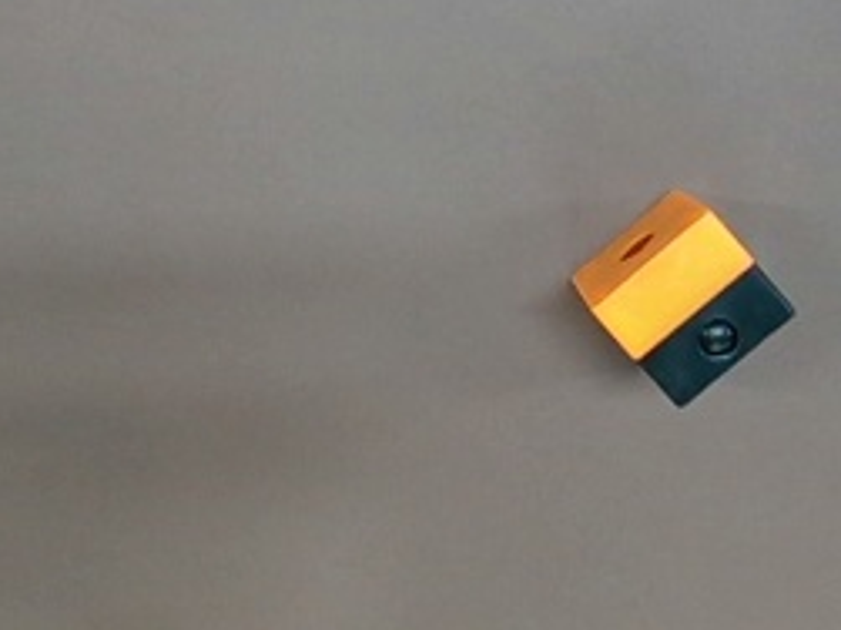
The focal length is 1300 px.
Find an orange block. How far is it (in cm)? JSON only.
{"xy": [678, 253], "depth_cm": 59.1}
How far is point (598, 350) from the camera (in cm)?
67.9
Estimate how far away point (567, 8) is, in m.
0.65
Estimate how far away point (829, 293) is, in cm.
67.1
